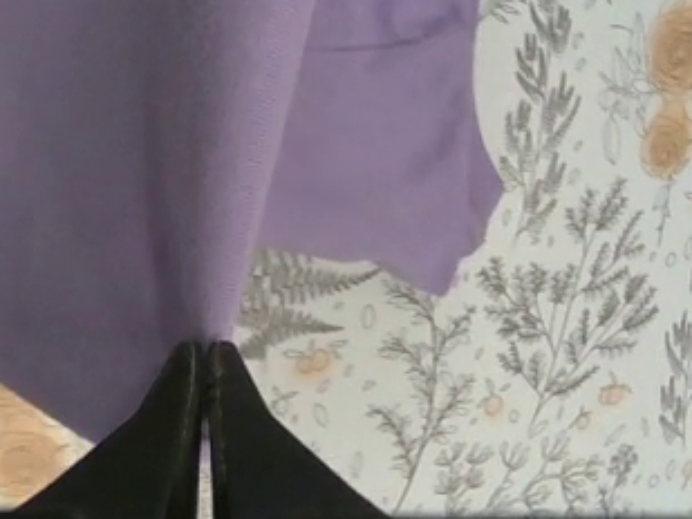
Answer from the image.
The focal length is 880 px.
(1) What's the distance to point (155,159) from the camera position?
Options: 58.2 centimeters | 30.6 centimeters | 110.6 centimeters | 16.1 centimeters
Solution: 16.1 centimeters
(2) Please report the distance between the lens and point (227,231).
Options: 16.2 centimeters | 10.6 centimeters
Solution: 16.2 centimeters
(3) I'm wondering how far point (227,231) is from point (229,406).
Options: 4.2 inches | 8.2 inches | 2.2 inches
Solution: 2.2 inches
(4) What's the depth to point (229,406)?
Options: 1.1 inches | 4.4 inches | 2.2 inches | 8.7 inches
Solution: 4.4 inches
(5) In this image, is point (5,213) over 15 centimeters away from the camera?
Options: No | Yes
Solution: Yes
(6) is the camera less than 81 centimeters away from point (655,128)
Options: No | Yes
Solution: Yes
